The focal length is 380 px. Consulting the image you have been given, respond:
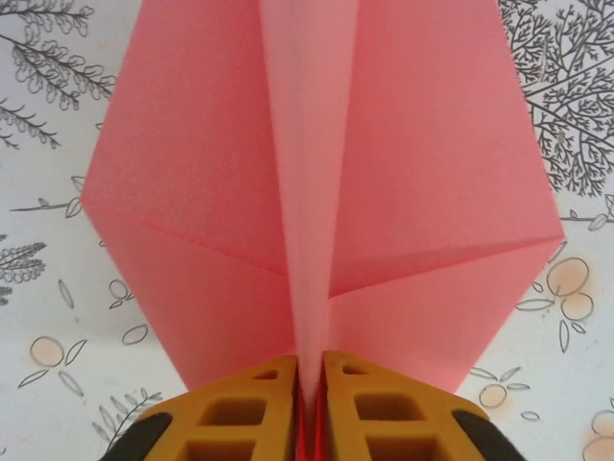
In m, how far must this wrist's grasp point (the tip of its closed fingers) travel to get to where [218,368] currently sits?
0.024

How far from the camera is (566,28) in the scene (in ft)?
0.320

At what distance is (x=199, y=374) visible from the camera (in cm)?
9.8

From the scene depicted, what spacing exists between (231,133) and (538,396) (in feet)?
0.391

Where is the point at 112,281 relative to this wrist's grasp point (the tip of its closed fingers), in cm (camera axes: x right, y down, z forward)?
(-5.5, -2.1, 1.1)

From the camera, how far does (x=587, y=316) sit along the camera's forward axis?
11.2cm

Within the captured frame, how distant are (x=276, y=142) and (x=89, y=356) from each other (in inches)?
3.25

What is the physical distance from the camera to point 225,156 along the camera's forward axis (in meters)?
0.085

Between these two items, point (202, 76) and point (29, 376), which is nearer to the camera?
point (202, 76)

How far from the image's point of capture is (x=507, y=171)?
0.083 metres

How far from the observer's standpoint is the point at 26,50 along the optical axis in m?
0.094

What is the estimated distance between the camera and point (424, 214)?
0.282 feet

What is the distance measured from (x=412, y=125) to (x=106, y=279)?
89 millimetres

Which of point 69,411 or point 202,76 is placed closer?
point 202,76

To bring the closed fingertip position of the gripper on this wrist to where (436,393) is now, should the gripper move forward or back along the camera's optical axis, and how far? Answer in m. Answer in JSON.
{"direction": "back", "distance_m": 0.024}

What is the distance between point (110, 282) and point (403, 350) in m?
0.081

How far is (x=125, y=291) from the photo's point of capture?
105 mm

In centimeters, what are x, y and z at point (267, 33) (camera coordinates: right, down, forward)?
(-0.8, -4.3, 8.2)

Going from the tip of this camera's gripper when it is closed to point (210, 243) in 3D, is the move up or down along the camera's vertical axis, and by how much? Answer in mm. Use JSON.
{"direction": "up", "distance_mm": 32}

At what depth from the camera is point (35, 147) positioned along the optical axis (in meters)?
0.098

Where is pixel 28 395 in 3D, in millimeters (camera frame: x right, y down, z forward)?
(-80, 48, 109)

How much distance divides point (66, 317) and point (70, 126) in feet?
0.173

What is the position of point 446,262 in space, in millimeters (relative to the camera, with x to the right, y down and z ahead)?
(33, 7, 87)

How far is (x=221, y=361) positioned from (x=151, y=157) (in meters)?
0.053

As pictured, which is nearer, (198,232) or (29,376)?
(198,232)
